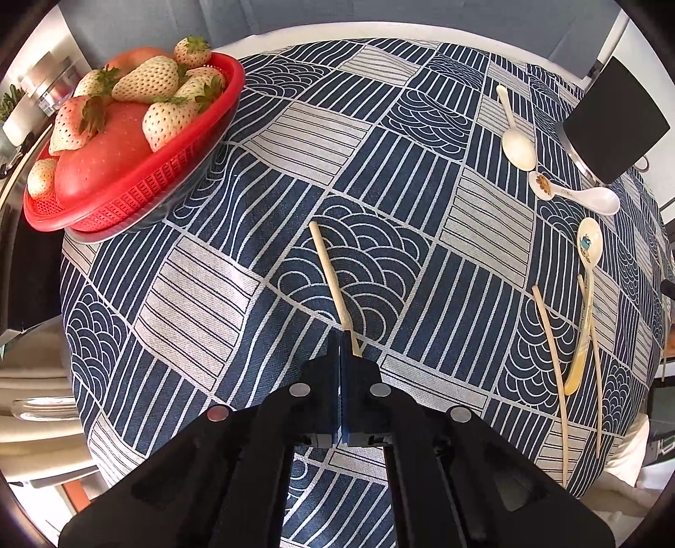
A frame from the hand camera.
> How far is the surface at (355,224) away from the tabletop at pixel (295,139)?
A: 84 millimeters
B: 153 millimeters
A
> In three-dimensional space, how far apart are the surface at (482,181) and the surface at (209,146)?
A: 189 millimeters
B: 385 millimeters
A
> How far would I have to move to get from the surface at (366,322) to the surface at (330,386) in a straight line?
A: 106 millimeters
B: 185 millimeters
C: 60 millimeters
C
> which one closer to camera, the tabletop at pixel (295,139) or the surface at (209,146)?
A: the surface at (209,146)
B: the tabletop at pixel (295,139)
A
> Is the surface at (393,178) nearer to the point the photo was taken from than the surface at (366,322)?
A: Yes
B: No
B
> Estimate how far from the lens the surface at (482,181) is.
A: 169 millimeters
B: 320 millimeters
A
> Is the surface at (355,224) nearer to the camera than the surface at (330,386), or the other way round?
A: the surface at (330,386)
B: the surface at (355,224)
A
